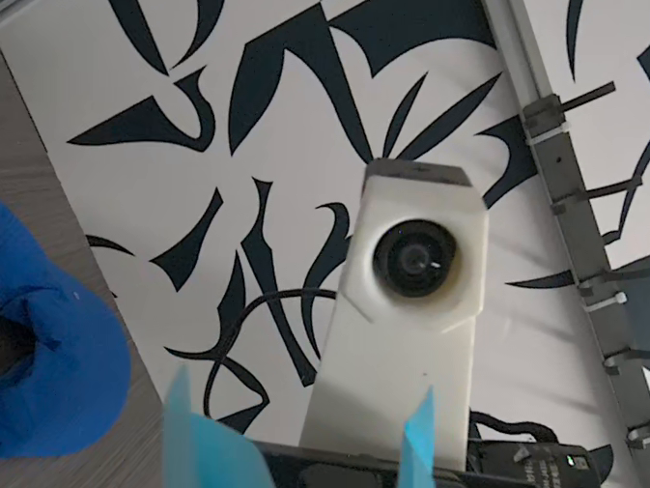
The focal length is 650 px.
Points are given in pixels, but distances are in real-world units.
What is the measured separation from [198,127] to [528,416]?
44.1 cm

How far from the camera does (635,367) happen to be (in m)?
0.62

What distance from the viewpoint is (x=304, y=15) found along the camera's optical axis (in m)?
0.66

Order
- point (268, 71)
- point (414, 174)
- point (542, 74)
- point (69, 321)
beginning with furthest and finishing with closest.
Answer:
point (268, 71) > point (542, 74) > point (69, 321) > point (414, 174)

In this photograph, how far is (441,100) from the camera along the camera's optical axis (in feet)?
2.11

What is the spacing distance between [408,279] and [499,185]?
19.88 inches

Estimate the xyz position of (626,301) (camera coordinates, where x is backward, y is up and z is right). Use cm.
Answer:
(-61.4, -5.3, 28.1)

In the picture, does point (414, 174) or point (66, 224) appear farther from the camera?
point (66, 224)

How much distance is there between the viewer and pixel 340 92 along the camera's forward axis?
660 mm

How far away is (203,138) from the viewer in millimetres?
687

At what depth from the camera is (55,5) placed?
0.70m

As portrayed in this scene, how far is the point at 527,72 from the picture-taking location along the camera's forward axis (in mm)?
609

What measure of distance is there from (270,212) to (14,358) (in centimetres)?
29.2

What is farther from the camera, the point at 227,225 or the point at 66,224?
the point at 227,225

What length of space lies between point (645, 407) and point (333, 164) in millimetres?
378

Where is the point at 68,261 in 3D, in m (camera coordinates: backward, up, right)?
(-0.608, -0.018, -0.242)

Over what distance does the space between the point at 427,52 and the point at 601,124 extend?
170 millimetres

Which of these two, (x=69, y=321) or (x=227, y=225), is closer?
(x=69, y=321)

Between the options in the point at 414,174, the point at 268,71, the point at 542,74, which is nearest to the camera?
the point at 414,174

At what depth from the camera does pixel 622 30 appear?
2.013ft

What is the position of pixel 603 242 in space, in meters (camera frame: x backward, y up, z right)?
(-0.605, -0.002, 0.252)

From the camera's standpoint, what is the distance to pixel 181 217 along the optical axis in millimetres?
701

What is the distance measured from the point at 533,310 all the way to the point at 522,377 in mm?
66
